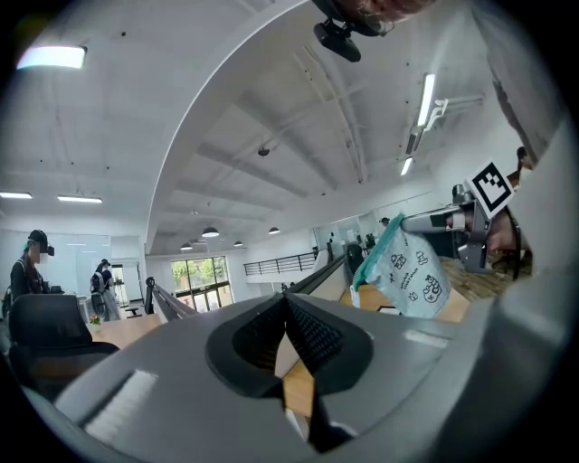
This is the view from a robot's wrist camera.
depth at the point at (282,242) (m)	7.32
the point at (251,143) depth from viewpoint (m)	2.83
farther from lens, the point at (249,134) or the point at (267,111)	point at (249,134)
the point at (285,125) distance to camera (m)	2.45
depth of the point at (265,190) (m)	5.22
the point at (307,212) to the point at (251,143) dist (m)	4.37
